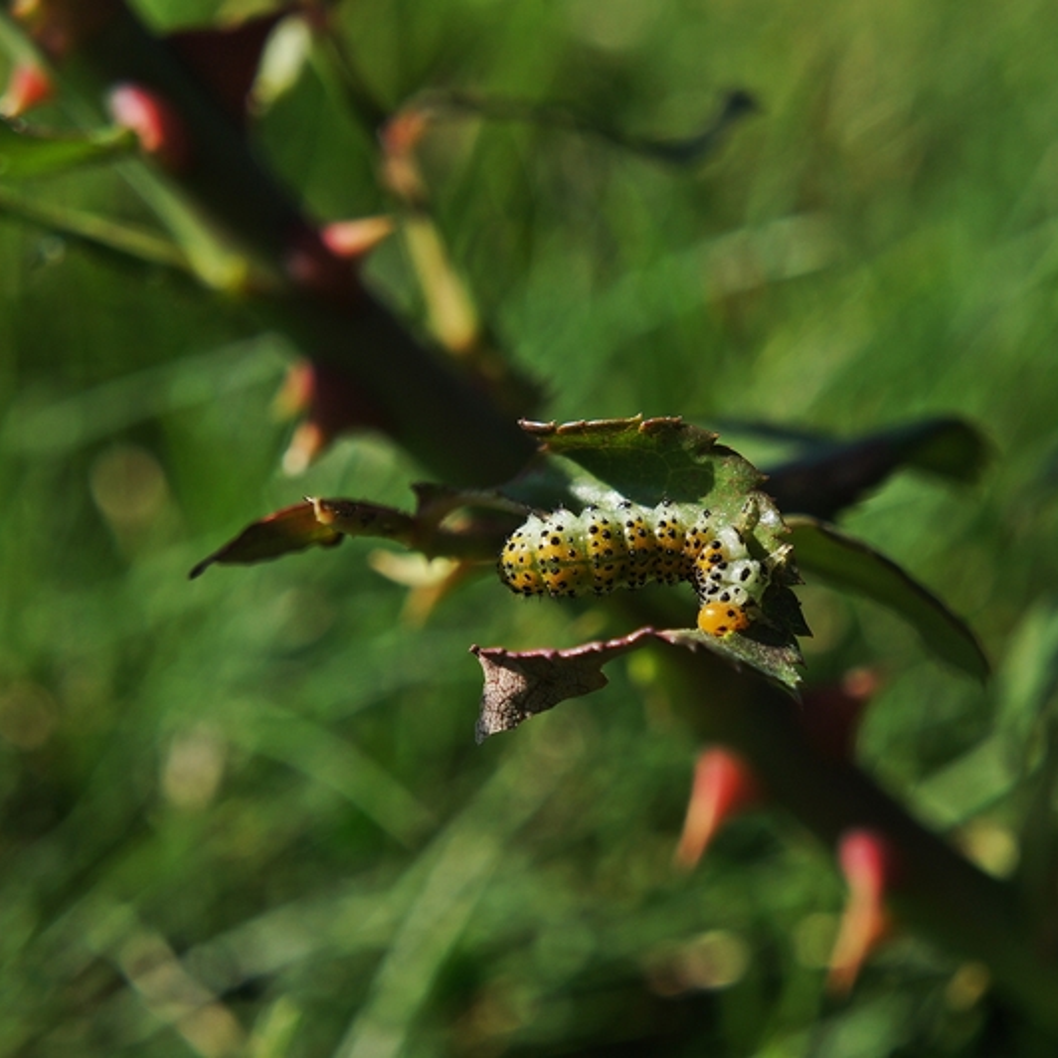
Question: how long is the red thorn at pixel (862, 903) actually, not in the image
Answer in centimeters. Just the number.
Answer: 1.1

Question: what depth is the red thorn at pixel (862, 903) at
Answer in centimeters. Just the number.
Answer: 15.6

